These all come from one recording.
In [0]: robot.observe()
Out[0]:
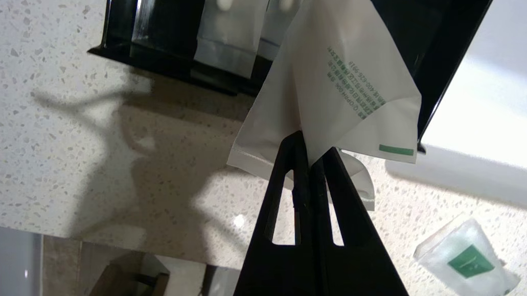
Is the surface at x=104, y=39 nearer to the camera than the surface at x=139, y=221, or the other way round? The nearer one is the surface at x=104, y=39.
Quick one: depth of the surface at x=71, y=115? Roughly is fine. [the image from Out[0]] Somewhere near 26 centimetres.
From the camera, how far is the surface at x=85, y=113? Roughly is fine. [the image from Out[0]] 26 centimetres.
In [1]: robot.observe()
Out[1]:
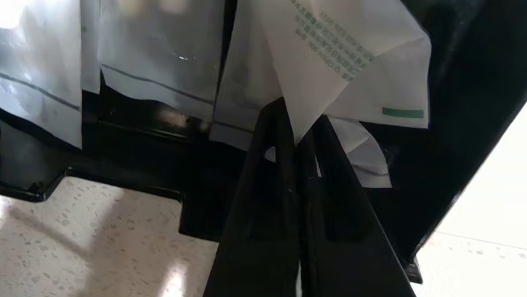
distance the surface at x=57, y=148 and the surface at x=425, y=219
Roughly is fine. Best guess: 13 centimetres.
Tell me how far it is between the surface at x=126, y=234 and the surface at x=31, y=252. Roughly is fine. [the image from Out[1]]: Best guess: 6 centimetres.
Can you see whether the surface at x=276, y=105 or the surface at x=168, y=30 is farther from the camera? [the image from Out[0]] The surface at x=168, y=30 is deeper.
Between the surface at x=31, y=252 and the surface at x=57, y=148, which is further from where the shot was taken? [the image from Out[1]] The surface at x=31, y=252 is deeper.
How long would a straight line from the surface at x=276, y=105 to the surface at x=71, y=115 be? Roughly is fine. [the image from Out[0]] ~20 centimetres
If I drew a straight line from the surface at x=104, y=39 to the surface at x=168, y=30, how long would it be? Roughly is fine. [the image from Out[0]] Approximately 5 centimetres.
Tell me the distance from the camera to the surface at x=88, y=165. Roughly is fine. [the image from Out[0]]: Its depth is about 28 centimetres.
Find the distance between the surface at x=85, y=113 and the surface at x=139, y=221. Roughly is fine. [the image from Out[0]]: They're about 10 centimetres apart.
